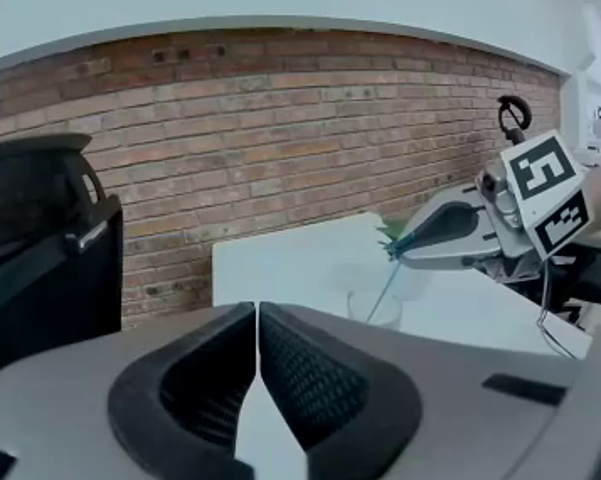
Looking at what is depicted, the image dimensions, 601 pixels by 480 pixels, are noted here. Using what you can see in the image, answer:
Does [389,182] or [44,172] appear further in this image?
[389,182]

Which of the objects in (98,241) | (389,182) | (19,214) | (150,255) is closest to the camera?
(19,214)

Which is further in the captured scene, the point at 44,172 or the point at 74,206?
the point at 74,206

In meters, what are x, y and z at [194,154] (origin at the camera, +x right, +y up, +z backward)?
(-0.325, 0.258, -0.703)

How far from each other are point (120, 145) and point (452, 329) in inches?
36.68

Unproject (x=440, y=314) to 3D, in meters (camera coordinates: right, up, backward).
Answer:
(0.271, -0.151, -0.491)

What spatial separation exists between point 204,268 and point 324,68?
2.708 ft

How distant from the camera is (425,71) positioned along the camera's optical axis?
0.927m

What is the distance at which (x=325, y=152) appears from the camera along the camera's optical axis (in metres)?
0.878

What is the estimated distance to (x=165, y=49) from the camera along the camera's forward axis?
53.8 centimetres

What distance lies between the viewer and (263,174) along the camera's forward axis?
81.8 centimetres

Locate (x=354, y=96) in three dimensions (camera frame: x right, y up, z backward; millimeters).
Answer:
(216, 512, -840)

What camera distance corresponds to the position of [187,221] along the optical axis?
0.778 m

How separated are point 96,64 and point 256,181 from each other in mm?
638

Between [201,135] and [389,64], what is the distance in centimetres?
78.8

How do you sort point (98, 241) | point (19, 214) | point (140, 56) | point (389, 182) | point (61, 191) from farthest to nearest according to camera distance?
1. point (389, 182)
2. point (140, 56)
3. point (98, 241)
4. point (61, 191)
5. point (19, 214)

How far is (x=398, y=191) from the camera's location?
3.556 feet

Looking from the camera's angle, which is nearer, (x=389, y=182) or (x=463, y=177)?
(x=389, y=182)

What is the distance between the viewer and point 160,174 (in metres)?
0.686

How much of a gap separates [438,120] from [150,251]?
51.85 inches

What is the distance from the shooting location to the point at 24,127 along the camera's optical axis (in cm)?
44.6

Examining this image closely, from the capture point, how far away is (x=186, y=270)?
843 mm

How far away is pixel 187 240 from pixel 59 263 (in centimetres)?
53.5
